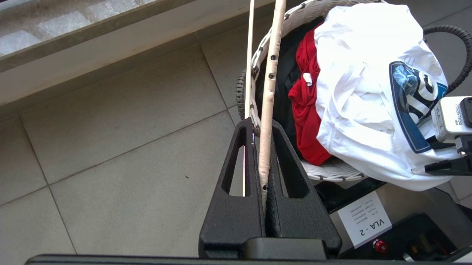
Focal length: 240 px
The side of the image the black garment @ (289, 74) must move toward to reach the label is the right.
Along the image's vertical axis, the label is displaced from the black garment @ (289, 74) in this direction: down.
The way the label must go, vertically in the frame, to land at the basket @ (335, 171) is up.
